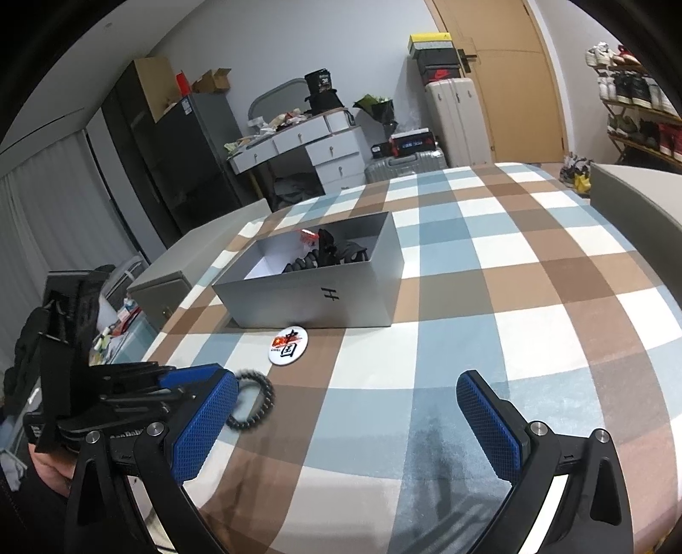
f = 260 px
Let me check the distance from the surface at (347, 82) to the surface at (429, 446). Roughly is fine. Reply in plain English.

The surface at (347, 82) and the surface at (429, 446) are 2.2 m apart.

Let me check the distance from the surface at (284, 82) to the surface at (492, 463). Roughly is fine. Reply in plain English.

The surface at (284, 82) and the surface at (492, 463) are 2.4 m apart.

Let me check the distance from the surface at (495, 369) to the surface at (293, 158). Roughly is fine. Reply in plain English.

The surface at (495, 369) and the surface at (293, 158) are 2.3 m apart.

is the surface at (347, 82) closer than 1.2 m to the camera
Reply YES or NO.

NO.

